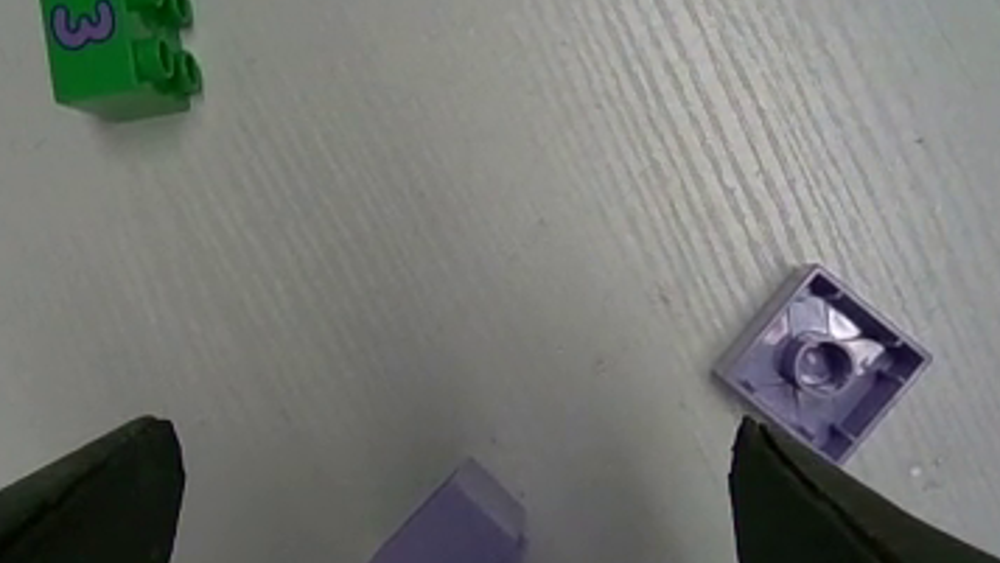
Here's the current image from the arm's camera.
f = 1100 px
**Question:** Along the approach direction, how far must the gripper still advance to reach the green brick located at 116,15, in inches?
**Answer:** 4.6 in

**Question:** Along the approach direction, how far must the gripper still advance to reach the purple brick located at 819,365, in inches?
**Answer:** 2.4 in

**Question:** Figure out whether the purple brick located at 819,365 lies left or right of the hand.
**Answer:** Right

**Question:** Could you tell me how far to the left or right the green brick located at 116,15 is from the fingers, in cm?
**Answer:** Left 7.7 cm

